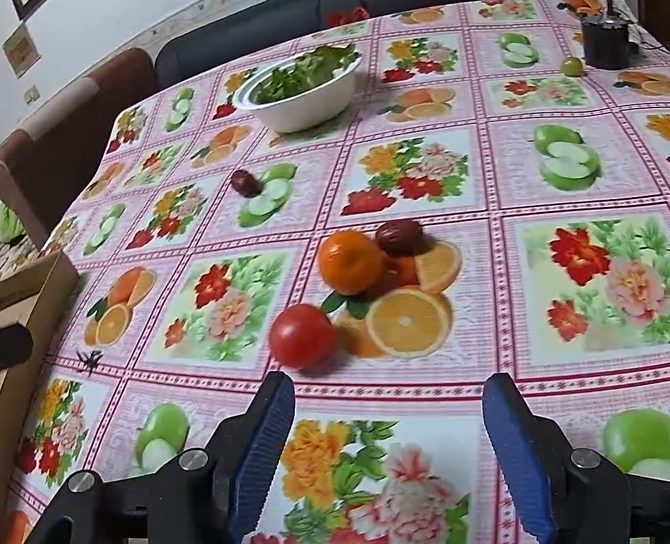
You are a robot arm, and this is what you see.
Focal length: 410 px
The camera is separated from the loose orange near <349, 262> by 21.9 cm.
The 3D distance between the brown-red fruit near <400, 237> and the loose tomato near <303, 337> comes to 8.6 cm.
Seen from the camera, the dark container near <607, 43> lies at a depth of 31.3 cm.
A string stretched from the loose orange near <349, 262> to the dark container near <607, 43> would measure 38.2 cm.
